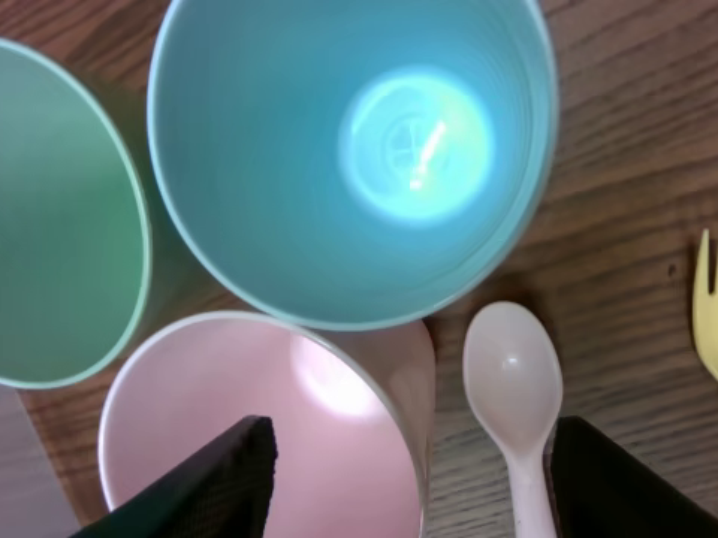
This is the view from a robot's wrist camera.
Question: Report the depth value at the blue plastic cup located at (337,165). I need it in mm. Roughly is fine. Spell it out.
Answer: one hundred sixty-seven millimetres

